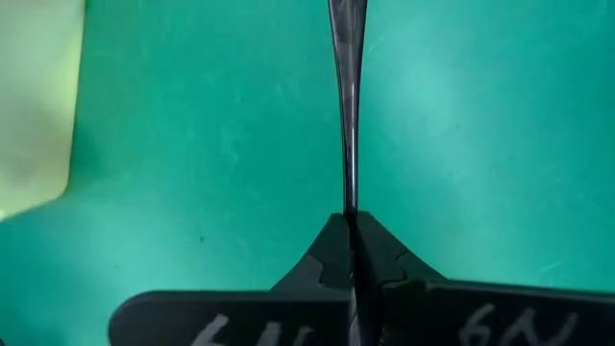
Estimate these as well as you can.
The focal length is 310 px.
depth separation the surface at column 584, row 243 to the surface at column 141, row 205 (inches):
1.7
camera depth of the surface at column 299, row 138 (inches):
8.1
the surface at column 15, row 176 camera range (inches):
7.7
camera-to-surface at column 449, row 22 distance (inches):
7.3
